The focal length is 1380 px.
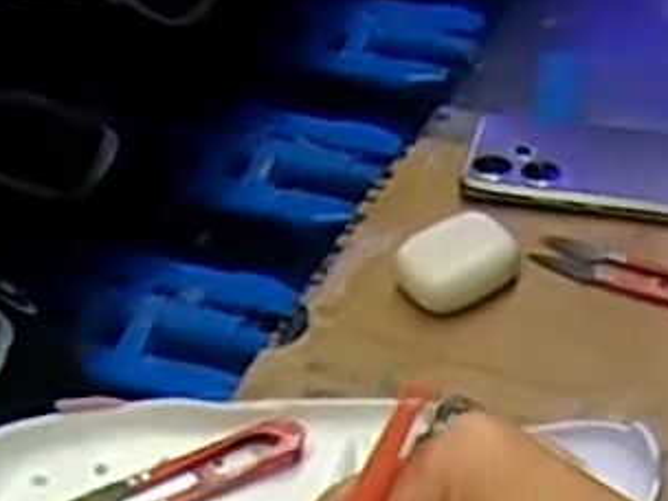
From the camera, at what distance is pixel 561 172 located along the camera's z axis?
720 mm

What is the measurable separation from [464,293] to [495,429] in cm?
29.4

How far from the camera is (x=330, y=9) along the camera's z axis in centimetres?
95.5

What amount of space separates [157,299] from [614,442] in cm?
28.3

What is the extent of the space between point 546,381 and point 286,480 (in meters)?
0.156

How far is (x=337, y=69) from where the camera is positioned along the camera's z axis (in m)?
0.909

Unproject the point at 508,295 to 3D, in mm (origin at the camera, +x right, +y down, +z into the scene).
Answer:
(84, 22, 666)

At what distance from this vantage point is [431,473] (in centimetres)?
36.1

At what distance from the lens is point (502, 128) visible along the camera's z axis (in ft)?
2.453

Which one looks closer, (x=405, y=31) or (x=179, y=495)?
(x=179, y=495)

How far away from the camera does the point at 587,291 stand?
658 millimetres

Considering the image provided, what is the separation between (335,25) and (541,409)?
1.349ft

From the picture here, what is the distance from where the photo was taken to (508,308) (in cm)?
65.8

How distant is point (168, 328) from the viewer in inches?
28.25

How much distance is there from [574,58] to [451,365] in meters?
0.282

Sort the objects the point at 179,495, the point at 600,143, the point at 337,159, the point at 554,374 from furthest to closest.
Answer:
the point at 337,159 → the point at 600,143 → the point at 554,374 → the point at 179,495

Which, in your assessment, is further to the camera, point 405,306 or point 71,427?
point 405,306

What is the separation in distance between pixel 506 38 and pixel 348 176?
0.147 metres

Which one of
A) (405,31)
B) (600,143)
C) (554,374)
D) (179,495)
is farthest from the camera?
(405,31)

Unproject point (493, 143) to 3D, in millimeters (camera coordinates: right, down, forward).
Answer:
(84, -56, 728)

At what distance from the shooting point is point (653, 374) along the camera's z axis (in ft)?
2.022

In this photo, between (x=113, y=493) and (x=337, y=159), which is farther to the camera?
(x=337, y=159)

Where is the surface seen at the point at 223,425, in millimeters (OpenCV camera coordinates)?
(-42, 67, 534)
